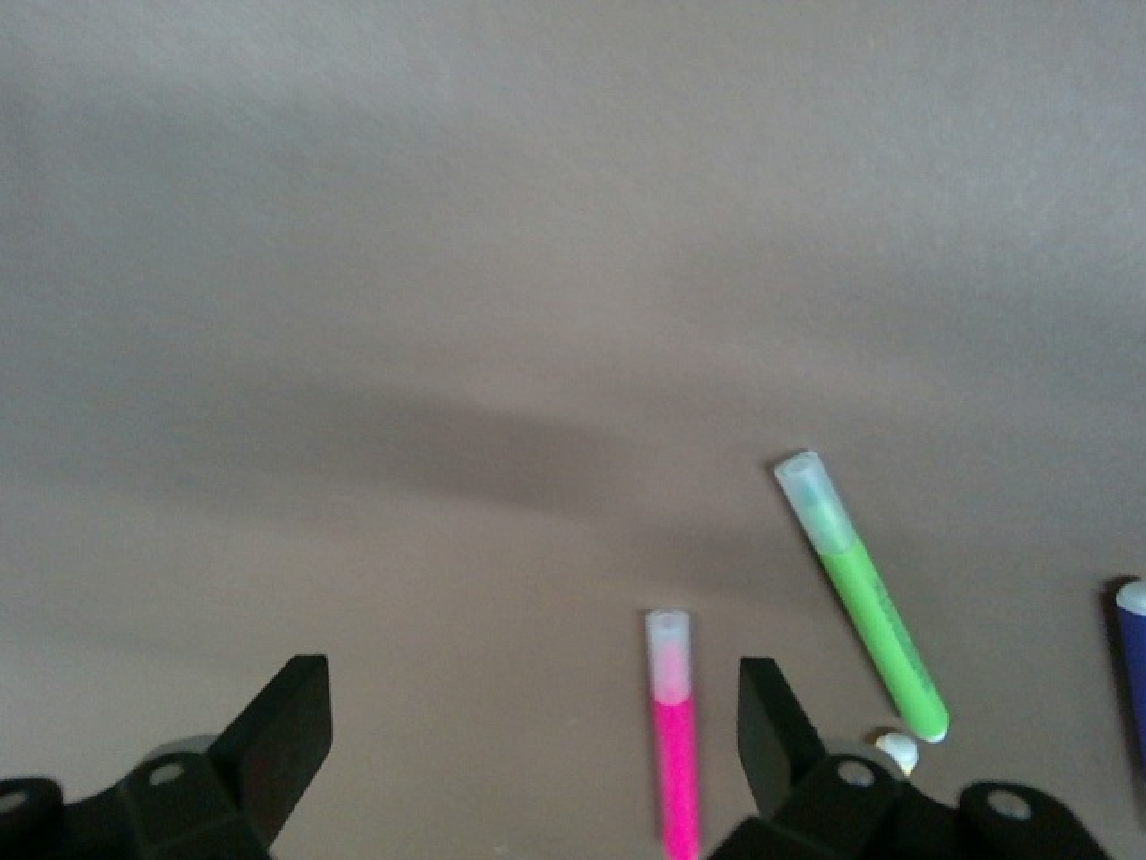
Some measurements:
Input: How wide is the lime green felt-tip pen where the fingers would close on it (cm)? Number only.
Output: 1.6
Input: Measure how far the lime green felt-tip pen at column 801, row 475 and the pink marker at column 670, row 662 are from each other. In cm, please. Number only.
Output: 9.4
